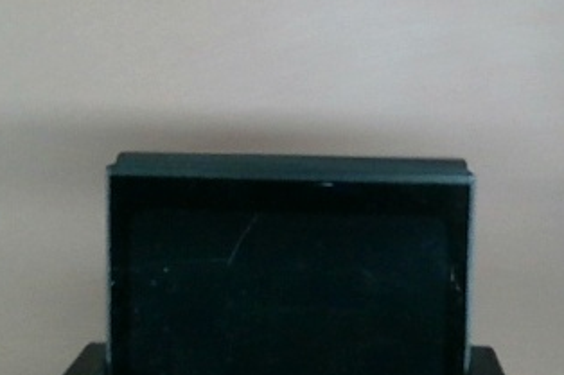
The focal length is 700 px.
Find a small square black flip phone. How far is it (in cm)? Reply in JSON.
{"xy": [290, 289], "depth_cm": 13.3}
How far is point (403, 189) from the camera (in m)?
0.131
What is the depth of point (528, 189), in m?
0.302
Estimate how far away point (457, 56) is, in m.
0.298
